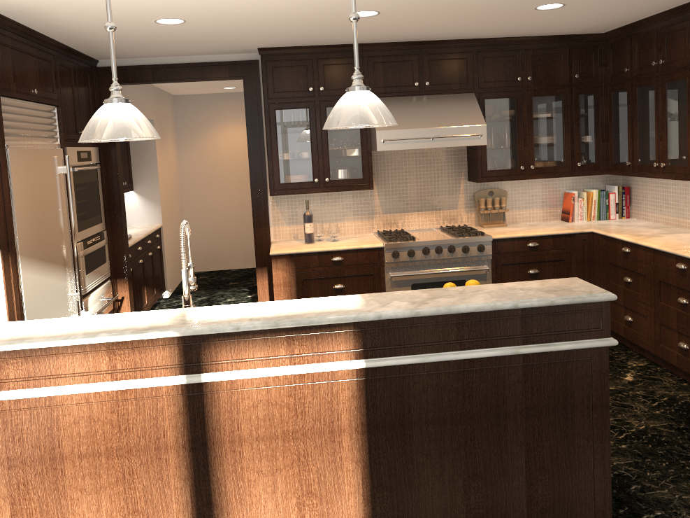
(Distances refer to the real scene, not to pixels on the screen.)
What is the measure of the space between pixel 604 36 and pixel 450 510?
4.44 m

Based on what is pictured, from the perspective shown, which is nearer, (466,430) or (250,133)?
(466,430)

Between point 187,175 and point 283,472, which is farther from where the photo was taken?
point 187,175

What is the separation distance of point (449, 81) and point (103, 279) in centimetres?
337

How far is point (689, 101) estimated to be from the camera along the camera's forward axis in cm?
432

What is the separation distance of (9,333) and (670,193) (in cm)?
493

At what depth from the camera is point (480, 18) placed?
14.2 ft

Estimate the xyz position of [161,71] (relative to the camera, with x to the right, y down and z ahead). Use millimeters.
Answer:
(-1611, -1640, 5284)

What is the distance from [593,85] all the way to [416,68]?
5.28ft

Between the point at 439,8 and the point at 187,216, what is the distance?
5.98 meters

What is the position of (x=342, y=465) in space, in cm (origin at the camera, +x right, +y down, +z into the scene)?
(-1, 80, 252)

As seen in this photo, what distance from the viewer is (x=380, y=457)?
8.30ft

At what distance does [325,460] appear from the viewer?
2.51 meters

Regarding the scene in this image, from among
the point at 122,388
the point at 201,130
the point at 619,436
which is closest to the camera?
the point at 122,388

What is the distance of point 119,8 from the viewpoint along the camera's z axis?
11.2 feet

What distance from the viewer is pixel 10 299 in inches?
136

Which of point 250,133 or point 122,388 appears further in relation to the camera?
point 250,133

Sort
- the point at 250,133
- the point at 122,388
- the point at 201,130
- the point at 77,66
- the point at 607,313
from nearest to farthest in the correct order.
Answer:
the point at 122,388 < the point at 607,313 < the point at 77,66 < the point at 250,133 < the point at 201,130

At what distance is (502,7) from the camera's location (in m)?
3.98

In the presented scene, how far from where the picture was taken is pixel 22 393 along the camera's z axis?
2.32m

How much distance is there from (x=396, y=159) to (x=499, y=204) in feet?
3.46

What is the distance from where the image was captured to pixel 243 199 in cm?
905

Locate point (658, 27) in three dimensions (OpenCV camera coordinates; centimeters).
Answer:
(239, -175, 455)
